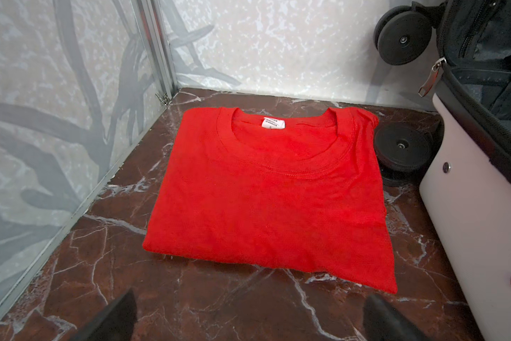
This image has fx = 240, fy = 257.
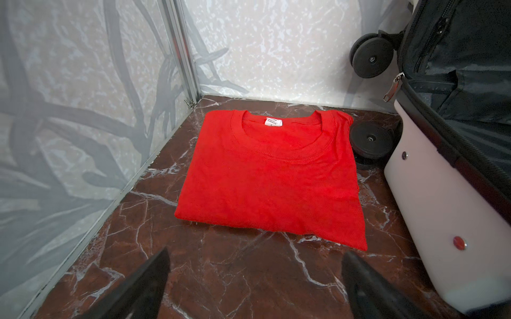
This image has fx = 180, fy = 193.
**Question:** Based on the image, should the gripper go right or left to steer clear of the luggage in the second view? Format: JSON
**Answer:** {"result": "left"}

